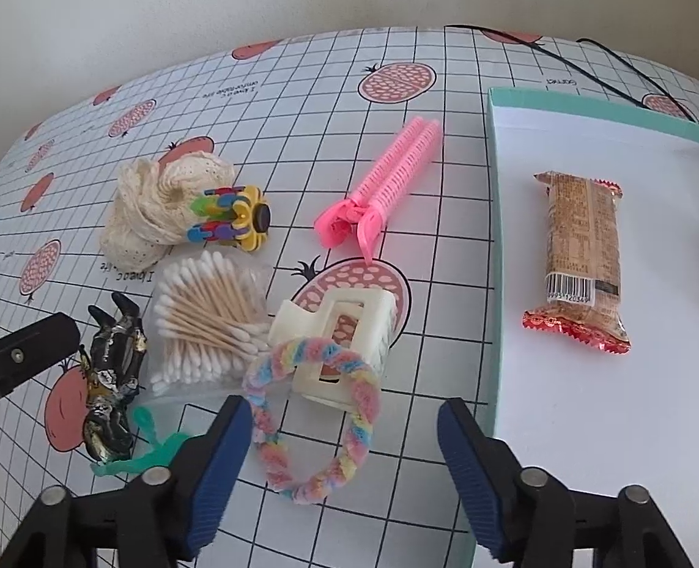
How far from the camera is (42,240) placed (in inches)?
12.10

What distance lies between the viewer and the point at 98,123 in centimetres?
41.1

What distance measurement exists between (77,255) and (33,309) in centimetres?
7.1

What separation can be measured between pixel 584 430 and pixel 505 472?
9.7 centimetres

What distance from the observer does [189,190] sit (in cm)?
23.8

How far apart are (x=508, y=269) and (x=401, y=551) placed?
14.4 cm

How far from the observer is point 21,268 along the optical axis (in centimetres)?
29.7

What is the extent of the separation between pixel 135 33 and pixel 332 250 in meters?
0.570

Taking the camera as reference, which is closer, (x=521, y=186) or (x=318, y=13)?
(x=521, y=186)

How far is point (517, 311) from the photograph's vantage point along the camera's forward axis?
0.169 m

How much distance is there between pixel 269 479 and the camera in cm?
14.6

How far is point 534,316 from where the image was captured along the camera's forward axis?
152 mm

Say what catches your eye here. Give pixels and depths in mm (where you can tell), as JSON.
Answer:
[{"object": "colourful toy", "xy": [234, 221], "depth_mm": 199}, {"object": "pink comb clip", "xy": [384, 184], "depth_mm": 198}, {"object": "snack bar", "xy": [583, 258], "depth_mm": 148}, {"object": "pastel fuzzy ring", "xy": [317, 417]}, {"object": "teal-rimmed white tray", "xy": [661, 422]}]

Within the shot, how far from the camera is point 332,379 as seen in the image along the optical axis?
14.5cm

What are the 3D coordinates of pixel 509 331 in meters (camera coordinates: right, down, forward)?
(0.076, 0.022, 0.166)

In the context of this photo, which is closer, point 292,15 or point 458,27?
point 458,27

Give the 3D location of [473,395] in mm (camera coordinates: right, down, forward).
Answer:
(56, 50, 159)

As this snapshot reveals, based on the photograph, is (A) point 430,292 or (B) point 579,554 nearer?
(B) point 579,554
